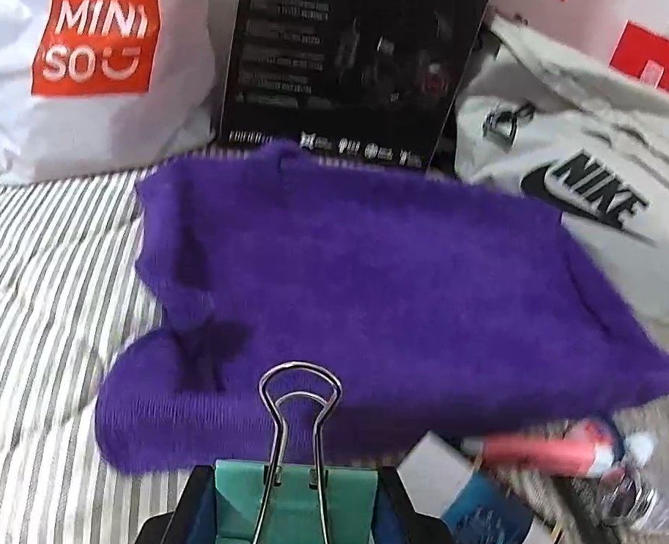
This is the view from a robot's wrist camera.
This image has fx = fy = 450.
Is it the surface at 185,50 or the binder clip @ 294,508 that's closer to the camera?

The binder clip @ 294,508.

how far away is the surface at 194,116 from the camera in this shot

36.5 cm.

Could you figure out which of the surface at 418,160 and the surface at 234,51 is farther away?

The surface at 418,160.

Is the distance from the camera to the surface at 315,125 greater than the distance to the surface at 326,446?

Yes.

